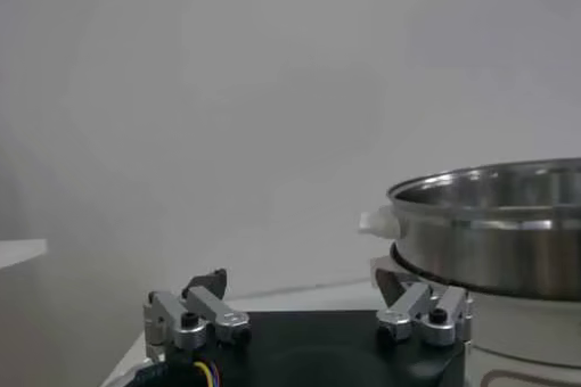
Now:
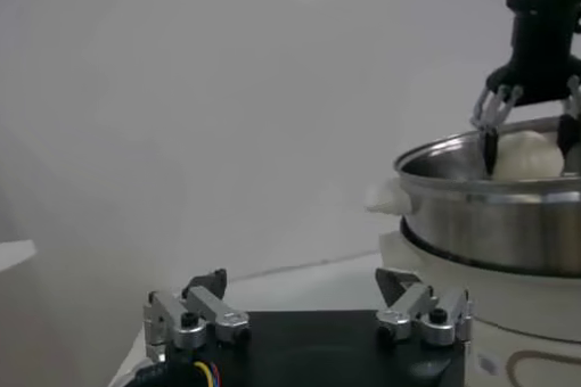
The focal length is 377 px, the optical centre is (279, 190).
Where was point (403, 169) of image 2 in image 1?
[396, 196]
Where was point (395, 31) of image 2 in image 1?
[401, 70]
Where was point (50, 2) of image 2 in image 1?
[84, 22]
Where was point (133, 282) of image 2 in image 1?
[133, 291]
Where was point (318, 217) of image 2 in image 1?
[317, 241]
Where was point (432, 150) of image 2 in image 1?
[424, 184]
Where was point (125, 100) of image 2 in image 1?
[143, 116]
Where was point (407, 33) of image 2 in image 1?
[411, 73]
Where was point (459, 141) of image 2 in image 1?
[450, 177]
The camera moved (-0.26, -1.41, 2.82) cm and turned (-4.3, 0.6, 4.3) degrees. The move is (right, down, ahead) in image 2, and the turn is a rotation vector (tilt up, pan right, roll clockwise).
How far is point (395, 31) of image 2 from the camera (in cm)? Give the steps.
Same point in image 1: (401, 70)
Lens distortion: small
Corrected for the turn = (401, 70) rotated by (4.3, -0.6, -4.3) degrees = (389, 29)
Disparity in x = 389 − 395 = -6 px, too small to triangulate
Depth by eye ≈ 64.2 cm
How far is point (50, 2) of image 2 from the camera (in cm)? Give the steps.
Same point in image 1: (84, 22)
Lens distortion: small
Corrected for the turn = (84, 22) rotated by (4.3, -0.6, -4.3) degrees = (58, 2)
Disparity in x = 58 − 50 = 8 px, too small to triangulate
Depth by eye ≈ 63.1 cm
